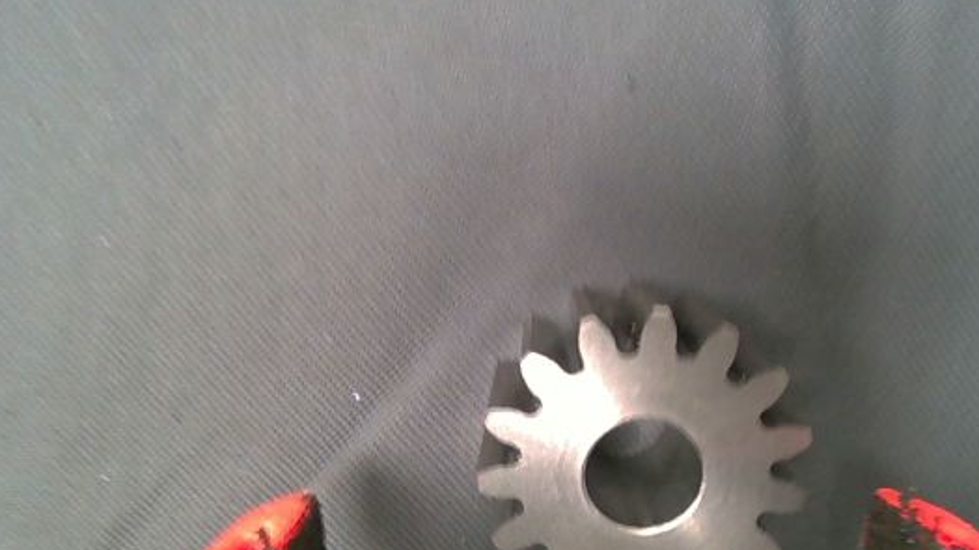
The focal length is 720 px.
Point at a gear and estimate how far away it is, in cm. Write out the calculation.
Position in the image: (621, 388)
Opposite edges: (518, 449), (783, 479)
Apparent span = √((783 − 518)² + (479 − 449)²) = 267 px
Physical span ≈ 3.4 cm
Depth = focal length × physical span / apparent span = 720 × 3.4 / 267 = 9.2 cm
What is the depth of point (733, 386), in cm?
8.8
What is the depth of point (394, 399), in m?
0.113
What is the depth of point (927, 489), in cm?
11.5
